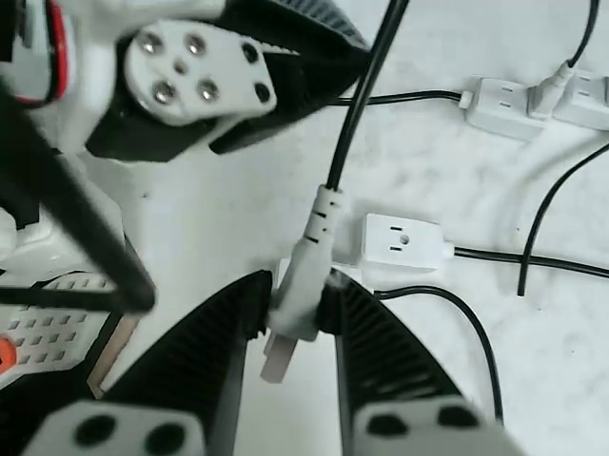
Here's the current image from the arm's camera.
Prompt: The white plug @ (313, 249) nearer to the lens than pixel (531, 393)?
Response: Yep.

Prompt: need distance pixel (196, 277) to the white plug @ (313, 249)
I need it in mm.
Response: 151 millimetres.

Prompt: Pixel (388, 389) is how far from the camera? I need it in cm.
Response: 8.6 centimetres.

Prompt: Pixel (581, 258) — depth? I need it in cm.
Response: 26.6 centimetres.

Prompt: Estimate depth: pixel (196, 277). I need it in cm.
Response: 25.6 centimetres.

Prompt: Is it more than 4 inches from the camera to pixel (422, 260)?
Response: Yep.

